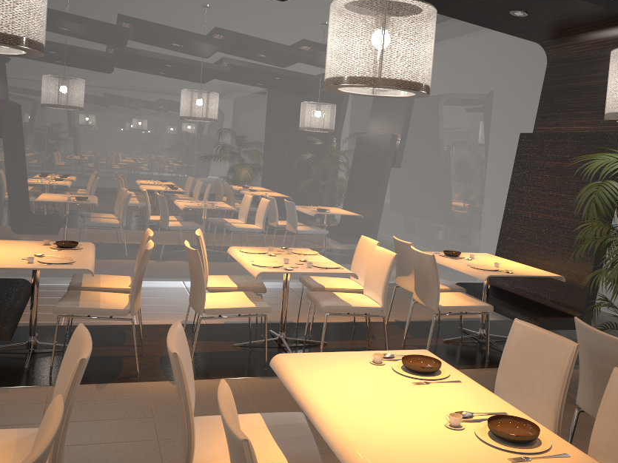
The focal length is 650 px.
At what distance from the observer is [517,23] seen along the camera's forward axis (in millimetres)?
6034

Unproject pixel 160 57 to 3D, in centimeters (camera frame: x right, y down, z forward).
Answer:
(-161, -189, 703)

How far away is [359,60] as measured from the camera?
11.6ft

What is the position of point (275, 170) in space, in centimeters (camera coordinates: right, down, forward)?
(-39, -71, 759)

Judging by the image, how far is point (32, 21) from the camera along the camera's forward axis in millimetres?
3084

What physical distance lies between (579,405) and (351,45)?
7.33 ft

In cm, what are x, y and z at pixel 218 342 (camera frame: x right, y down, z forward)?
(-73, 90, 542)

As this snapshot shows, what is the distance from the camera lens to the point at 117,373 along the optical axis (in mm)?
4575

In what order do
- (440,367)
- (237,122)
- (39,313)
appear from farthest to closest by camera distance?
(237,122), (39,313), (440,367)

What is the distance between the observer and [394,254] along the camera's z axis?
5.10 m

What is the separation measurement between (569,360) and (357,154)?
528cm

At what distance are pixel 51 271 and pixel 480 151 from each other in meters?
5.32

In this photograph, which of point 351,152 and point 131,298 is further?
point 351,152

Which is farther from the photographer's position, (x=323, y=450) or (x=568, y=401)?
(x=568, y=401)

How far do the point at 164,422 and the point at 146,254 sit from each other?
1.16 m

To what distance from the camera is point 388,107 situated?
25.9 ft

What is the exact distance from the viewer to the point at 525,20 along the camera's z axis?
19.3 ft

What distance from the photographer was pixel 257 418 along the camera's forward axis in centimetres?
281

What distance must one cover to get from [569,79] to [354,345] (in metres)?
3.35

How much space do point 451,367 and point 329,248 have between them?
5098 millimetres

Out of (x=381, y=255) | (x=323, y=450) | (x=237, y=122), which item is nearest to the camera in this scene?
(x=323, y=450)

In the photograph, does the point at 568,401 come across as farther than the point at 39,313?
No

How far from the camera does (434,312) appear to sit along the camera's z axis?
23.1 ft
